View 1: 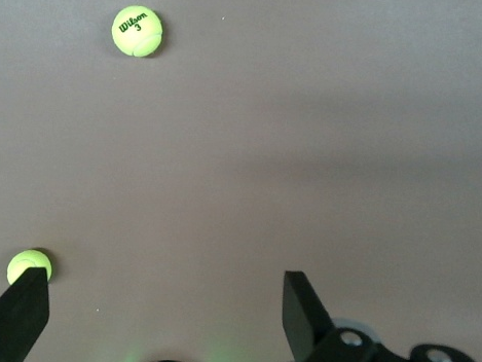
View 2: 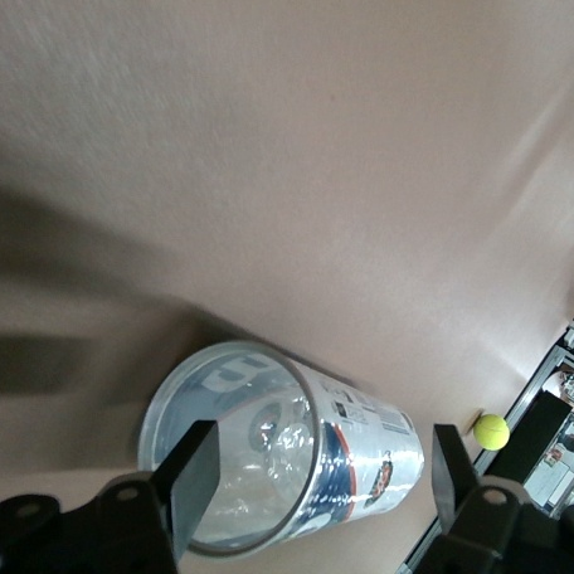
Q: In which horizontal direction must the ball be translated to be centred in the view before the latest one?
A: Right.
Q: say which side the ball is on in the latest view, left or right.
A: Right.
